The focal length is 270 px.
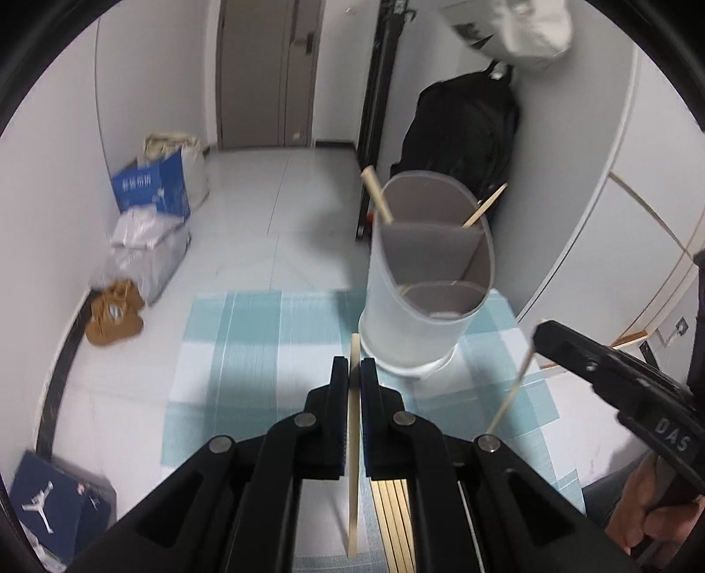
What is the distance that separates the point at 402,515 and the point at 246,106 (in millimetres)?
2564

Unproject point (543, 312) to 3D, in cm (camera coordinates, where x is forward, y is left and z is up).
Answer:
(40.0, -34.3, -2.1)

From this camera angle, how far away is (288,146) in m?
2.082

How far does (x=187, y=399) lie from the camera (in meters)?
0.226

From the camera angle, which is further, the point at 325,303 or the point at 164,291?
the point at 164,291

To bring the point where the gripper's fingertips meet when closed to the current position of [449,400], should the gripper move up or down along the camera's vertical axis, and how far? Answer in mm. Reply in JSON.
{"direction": "down", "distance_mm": 72}

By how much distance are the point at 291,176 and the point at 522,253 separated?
157.3 cm

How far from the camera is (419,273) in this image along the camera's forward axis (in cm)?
25.3

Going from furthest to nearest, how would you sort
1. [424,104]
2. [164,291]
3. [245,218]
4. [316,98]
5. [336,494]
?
[316,98] → [245,218] → [164,291] → [424,104] → [336,494]

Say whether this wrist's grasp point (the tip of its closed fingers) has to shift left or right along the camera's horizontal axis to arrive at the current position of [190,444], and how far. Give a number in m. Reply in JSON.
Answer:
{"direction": "left", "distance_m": 0.153}

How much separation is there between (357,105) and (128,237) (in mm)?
1984

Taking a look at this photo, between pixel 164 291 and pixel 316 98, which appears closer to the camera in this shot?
pixel 164 291

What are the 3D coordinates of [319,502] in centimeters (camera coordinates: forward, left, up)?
(18.3, 2.8, -17.2)

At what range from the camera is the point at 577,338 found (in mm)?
100

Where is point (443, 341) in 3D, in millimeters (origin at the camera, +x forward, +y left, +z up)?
(233, -82, -37)

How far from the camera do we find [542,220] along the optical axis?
33.6 centimetres

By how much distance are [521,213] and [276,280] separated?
80.0 centimetres

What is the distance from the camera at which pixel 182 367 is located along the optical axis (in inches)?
9.82

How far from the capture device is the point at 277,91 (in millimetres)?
1675

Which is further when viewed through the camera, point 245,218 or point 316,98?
point 316,98

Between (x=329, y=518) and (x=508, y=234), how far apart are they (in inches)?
19.58

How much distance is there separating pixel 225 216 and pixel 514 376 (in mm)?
1345

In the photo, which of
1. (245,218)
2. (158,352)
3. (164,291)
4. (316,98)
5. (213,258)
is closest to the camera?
(158,352)

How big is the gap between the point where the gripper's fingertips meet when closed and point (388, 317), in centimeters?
10.3

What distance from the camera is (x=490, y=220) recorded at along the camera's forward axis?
0.432 meters

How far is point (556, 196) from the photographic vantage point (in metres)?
0.296

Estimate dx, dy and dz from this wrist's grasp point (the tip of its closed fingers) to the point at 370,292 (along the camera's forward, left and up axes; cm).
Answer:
(11.4, -1.6, 4.2)
